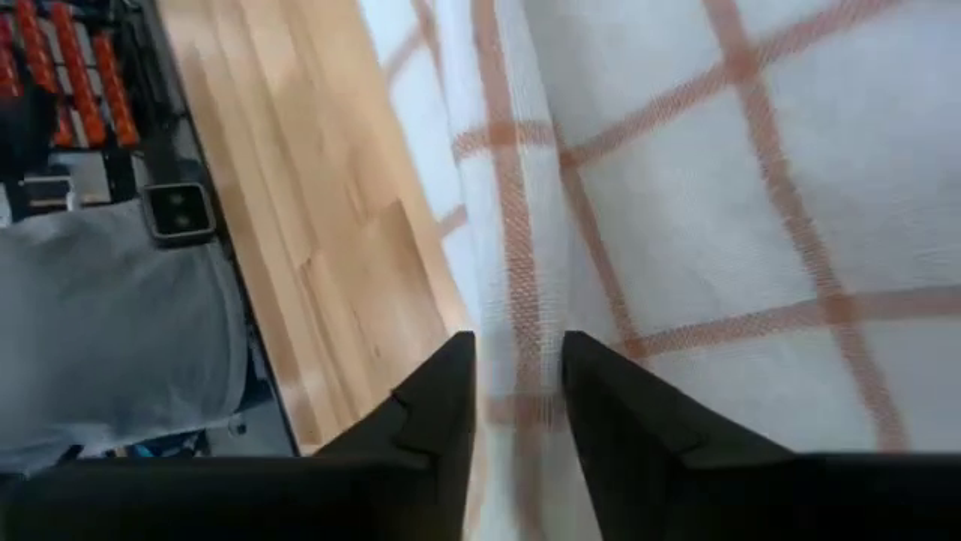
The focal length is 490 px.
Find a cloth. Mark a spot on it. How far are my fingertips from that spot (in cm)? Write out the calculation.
Where the fingertips would meet: at (524, 354), depth ~ 10.9 cm
Cloth: at (125, 335), depth ~ 64.8 cm
Ahead = object depth - fingertip depth = 64.8 - 10.9 = 53.9 cm
Right of the fingertips ~ -48.4 cm
Down from the fingertips ~ 6.7 cm
Distance = sqrt(ahead**2 + right**2 + down**2) = sqrt(53.9**2 + (-48.4)**2 + 6.7**2) = 72.8 cm
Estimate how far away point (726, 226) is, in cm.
13.5
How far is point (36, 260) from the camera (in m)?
0.611
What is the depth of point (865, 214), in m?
0.114
